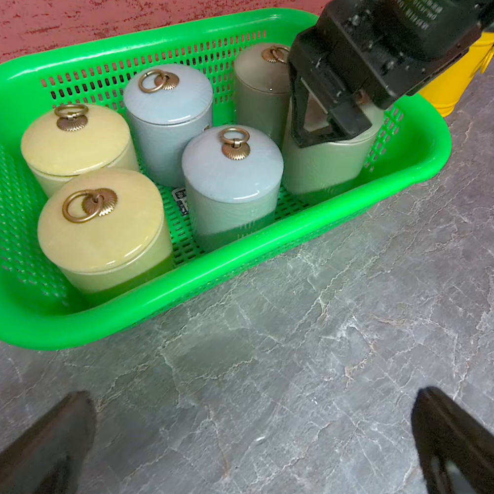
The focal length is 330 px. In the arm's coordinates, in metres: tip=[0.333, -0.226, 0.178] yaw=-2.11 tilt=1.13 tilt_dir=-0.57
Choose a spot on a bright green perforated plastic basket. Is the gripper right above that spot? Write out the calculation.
Bright green perforated plastic basket: at (142, 302)
Where the gripper would land: (234, 455)
Offset right in the picture: about -0.055 m
Offset up in the picture: about 0.058 m
Picture right, in the arm's axes = (cos(yaw), sin(yaw)) = (cos(-2.11), sin(-2.11)) = (-0.513, -0.858)
Picture up, in the arm's axes = (-sin(yaw), cos(yaw)) = (0.858, -0.513)
Move = offset right * picture right + offset up * picture up = -0.055 * (-0.513, -0.858) + 0.058 * (0.858, -0.513) = (0.078, 0.017) m
New position = tip + move = (0.333, -0.226) + (0.078, 0.017) = (0.411, -0.209) m
Distance to move = sqrt(0.078^2 + 0.017^2) = 0.080 m
Lined up (within 0.02 m)? 0.080 >= 0.02, so no
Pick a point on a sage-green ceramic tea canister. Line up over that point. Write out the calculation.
Sage-green ceramic tea canister: at (326, 169)
Where the gripper would land: (234, 455)
Offset right in the picture: about 0.072 m
Offset up in the picture: about 0.191 m
Picture right, in the arm's axes = (cos(yaw), sin(yaw)) = (cos(-2.11), sin(-2.11)) = (-0.513, -0.858)
Picture up, in the arm's axes = (-sin(yaw), cos(yaw)) = (0.858, -0.513)
Move = offset right * picture right + offset up * picture up = 0.072 * (-0.513, -0.858) + 0.191 * (0.858, -0.513) = (0.127, -0.160) m
New position = tip + move = (0.333, -0.226) + (0.127, -0.160) = (0.460, -0.386) m
Distance to move = sqrt(0.127^2 + (-0.160)^2) = 0.204 m
Lined up already (within 0.02 m)? 0.204 >= 0.02, so no
